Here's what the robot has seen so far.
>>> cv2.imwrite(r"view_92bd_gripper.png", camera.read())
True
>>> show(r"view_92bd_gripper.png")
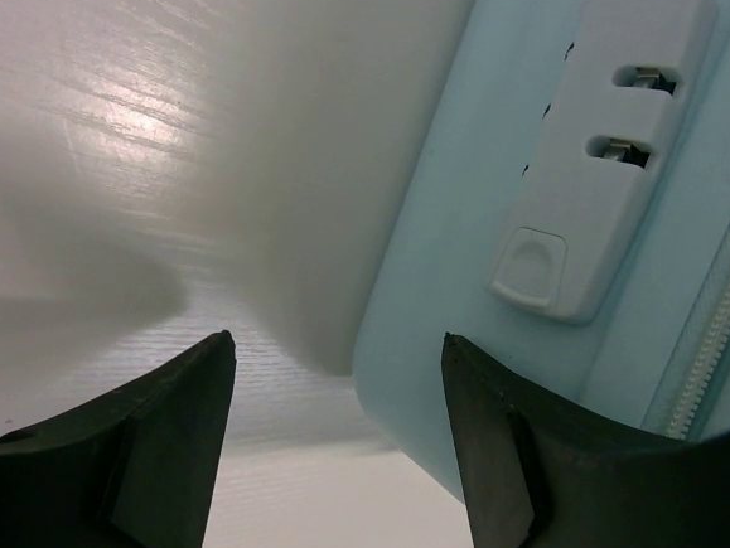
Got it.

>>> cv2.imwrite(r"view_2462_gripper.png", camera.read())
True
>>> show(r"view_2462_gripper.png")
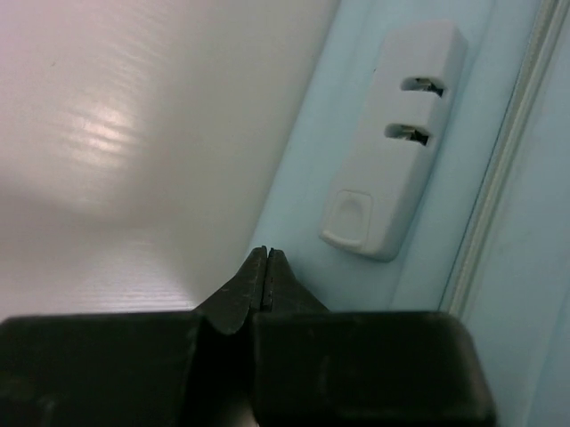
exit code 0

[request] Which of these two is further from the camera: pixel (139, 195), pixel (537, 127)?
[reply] Pixel (139, 195)
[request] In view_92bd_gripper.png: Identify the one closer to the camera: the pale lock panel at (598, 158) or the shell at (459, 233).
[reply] The pale lock panel
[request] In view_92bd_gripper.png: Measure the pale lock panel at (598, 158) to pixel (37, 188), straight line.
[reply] 5.5in
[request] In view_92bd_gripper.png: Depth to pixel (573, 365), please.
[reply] 4.7in
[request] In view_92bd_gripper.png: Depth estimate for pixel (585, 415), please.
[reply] 3.4in
